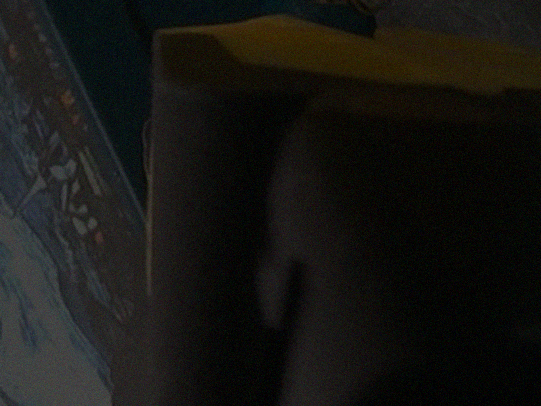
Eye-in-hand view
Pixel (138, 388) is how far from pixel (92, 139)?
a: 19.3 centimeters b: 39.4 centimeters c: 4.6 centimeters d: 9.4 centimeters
c
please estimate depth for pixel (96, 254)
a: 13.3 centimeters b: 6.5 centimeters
a
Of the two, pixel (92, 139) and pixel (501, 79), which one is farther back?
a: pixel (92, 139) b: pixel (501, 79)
a
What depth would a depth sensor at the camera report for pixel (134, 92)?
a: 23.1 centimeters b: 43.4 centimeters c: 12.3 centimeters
c
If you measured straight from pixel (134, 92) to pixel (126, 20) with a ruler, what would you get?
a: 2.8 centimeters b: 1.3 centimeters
b
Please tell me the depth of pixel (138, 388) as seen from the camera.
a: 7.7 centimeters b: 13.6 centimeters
b
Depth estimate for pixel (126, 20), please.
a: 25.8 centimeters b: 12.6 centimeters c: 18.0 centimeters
b
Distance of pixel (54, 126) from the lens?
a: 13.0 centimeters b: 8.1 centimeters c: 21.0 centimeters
a
